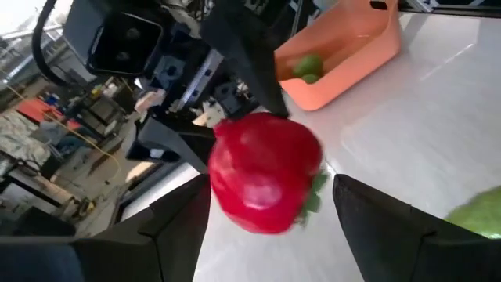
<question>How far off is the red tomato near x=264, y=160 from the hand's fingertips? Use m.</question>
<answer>0.016 meters</answer>
